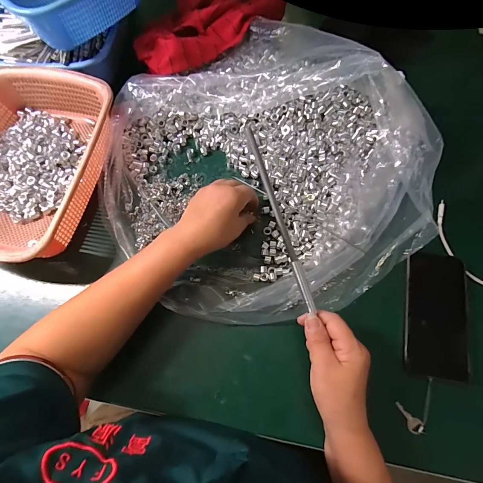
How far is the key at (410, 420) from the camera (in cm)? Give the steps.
Edges: (395, 404), (424, 428)
True size ~ 4.6 cm
Size in the image = sqrt((424 - 395)**2 + (428 - 404)**2) = 38 px
Focal length ~ 290 px
Distance from the camera = focal length * true size / size in the image = 290 * 4.6 / 38 = 35.1 cm
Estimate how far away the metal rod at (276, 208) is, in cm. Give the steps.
Edges: (245, 126), (314, 314)
True size ~ 22.1 cm
Size in the image = sqrt((314 - 245)**2 + (314 - 126)**2) = 200 px
Distance from the camera = focal length * true size / size in the image = 290 * 22.1 / 200 = 32.0 cm
